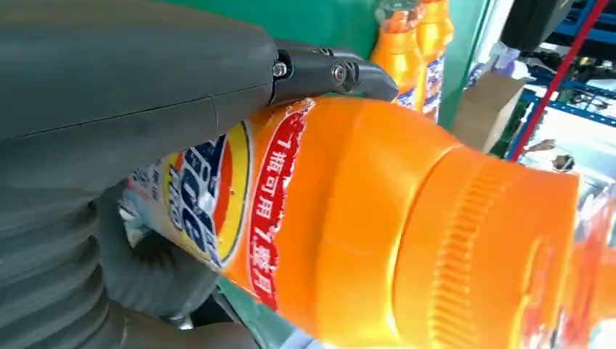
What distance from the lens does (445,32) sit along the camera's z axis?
47.0 centimetres

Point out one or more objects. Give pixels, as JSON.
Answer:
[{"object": "label", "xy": [211, 189]}]
